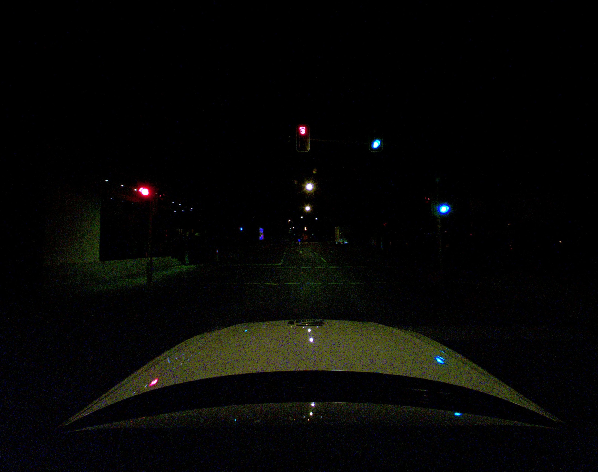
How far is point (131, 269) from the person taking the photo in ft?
28.3

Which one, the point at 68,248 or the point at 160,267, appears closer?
the point at 68,248

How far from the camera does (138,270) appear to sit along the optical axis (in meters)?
9.00

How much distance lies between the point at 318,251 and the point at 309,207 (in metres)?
26.2

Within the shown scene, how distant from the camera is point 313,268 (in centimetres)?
1085

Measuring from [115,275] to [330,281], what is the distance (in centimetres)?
758

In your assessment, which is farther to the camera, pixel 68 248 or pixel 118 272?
pixel 118 272

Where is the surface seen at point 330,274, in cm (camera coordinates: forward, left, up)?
(902, -109, -159)

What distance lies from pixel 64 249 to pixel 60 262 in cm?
36

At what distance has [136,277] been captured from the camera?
829 cm

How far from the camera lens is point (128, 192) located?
26.7 feet

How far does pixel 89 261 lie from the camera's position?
23.0 ft

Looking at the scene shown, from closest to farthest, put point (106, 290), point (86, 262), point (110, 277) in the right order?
point (106, 290) < point (86, 262) < point (110, 277)

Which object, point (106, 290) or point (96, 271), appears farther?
point (96, 271)

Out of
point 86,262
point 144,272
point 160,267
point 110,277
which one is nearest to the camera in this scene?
point 86,262

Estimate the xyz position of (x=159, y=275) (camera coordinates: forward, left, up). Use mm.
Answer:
(8750, 5640, -1560)

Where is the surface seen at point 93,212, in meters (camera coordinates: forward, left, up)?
(7.15, 6.69, 0.69)

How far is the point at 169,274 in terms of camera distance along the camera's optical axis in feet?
29.8

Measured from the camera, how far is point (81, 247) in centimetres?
674

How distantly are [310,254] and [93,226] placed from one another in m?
14.7

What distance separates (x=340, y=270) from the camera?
10139mm

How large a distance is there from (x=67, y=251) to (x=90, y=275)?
1006 mm

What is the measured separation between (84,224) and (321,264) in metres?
9.60
